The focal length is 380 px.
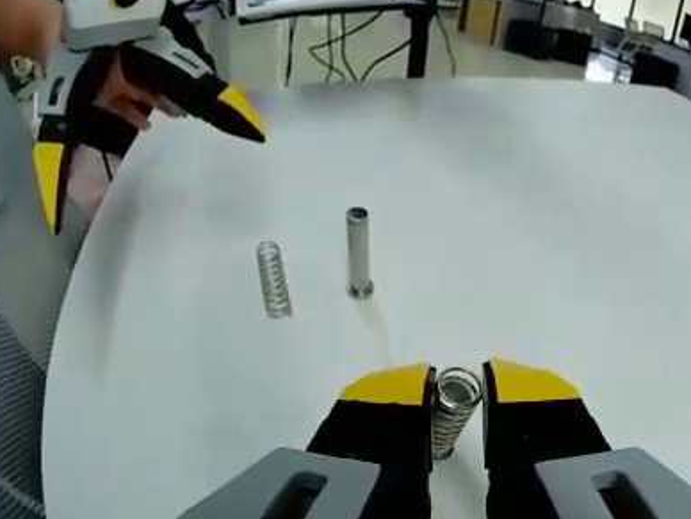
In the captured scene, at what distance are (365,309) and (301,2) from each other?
350 mm

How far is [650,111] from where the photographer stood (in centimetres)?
52.1

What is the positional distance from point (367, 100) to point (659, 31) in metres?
5.494

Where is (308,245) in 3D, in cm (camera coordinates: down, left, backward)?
(-1.0, 2.6, -26.8)

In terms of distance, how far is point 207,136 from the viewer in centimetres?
41.3

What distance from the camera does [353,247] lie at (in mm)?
206

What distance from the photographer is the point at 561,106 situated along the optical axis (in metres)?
0.498

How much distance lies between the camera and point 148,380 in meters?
0.187

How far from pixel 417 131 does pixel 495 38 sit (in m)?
4.841

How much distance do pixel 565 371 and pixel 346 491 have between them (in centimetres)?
16.9

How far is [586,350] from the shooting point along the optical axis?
183 millimetres

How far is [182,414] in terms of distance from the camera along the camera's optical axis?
17.3 centimetres

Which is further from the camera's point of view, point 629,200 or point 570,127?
point 570,127

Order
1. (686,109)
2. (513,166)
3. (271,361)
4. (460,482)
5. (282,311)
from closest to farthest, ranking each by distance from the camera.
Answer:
(460,482) → (271,361) → (282,311) → (513,166) → (686,109)

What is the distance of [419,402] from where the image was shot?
8.7cm

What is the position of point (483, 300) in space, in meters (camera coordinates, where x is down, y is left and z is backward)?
(0.027, -0.083, -0.221)

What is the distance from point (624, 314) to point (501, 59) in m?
4.493

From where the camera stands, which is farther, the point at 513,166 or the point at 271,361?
the point at 513,166

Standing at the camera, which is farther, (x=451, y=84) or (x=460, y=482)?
(x=451, y=84)

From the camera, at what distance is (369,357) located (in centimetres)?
19.8

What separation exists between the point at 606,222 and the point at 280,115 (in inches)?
15.44

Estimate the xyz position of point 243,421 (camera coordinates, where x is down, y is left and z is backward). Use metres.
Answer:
(0.080, 0.055, -0.172)

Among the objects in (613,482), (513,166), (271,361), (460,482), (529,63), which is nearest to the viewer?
(613,482)
